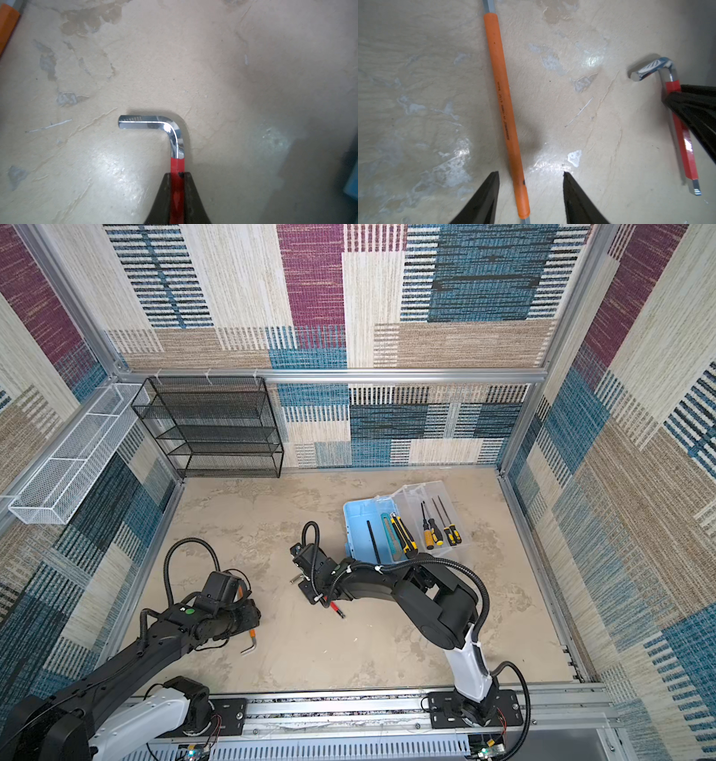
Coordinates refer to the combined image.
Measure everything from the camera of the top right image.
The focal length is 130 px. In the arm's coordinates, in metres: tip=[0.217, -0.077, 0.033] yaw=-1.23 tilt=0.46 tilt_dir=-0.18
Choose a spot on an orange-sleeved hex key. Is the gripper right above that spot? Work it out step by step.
Orange-sleeved hex key: at (505, 108)
Going straight down, the gripper lands at: (525, 170)
Gap right in the picture ≈ -0.016 m
Gap up in the picture ≈ 0.050 m
Picture right, in the arm's axes = (cos(yaw), sin(yaw)) = (cos(-1.23), sin(-1.23)) = (0.334, -0.942)
Picture up, in the arm's axes = (-sin(yaw), cos(yaw)) = (0.942, 0.334)
Move = gap right × picture right + gap up × picture up = -0.016 × (0.334, -0.942) + 0.050 × (0.942, 0.334) = (0.042, 0.032) m
New position = tip + move = (0.217, -0.077) + (0.042, 0.032) = (0.259, -0.045) m
Distance to move = √(0.042² + 0.032²) = 0.053 m
Lined up (within 0.02 m)? 0.053 ≥ 0.02, so no
